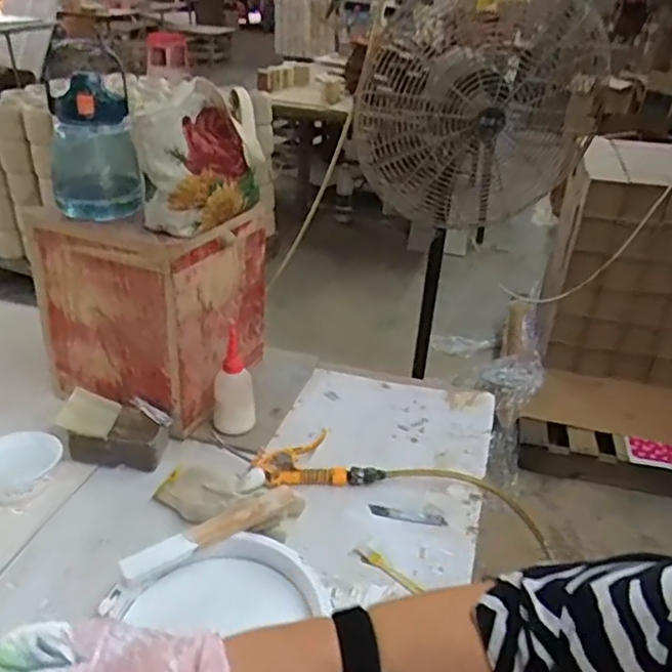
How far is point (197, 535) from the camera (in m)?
0.689
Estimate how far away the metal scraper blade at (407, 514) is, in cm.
86.1
